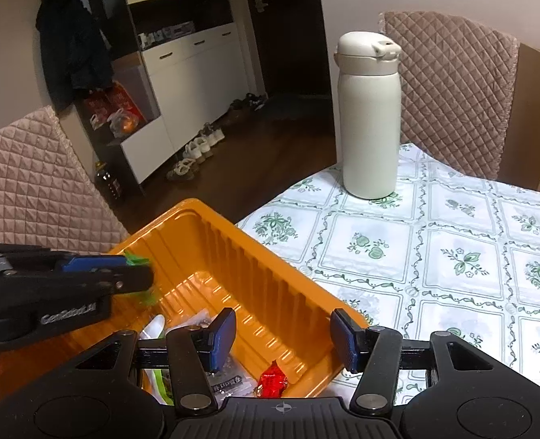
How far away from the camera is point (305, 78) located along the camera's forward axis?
2.63m

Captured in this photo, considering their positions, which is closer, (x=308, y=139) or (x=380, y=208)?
(x=380, y=208)

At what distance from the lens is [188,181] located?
1.95 m

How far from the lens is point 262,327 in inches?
9.39

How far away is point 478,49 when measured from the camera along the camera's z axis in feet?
1.98

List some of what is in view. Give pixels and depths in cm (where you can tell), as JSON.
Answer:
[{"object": "green packet", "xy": [137, 260]}, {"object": "thermos", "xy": [370, 125], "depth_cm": 28.4}, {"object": "patterned tablecloth", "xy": [465, 254], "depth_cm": 25.0}, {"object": "red candy", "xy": [272, 379], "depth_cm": 18.4}]

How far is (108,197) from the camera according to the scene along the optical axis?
1.83 m

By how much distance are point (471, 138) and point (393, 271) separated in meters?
0.78

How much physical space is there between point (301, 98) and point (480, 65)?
2288 millimetres

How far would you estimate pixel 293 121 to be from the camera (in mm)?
2372

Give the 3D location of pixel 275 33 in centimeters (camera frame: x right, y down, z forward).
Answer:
(3.0, -176.7, 245.6)

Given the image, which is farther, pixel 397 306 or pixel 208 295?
pixel 208 295

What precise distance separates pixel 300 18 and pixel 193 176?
5.653 ft

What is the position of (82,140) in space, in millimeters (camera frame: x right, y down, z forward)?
(-1275, -559, 1705)

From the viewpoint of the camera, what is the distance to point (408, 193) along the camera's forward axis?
33.5 centimetres

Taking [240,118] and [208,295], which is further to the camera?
[240,118]

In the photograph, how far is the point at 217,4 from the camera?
84.30 inches

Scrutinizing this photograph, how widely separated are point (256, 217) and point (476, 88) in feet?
2.63
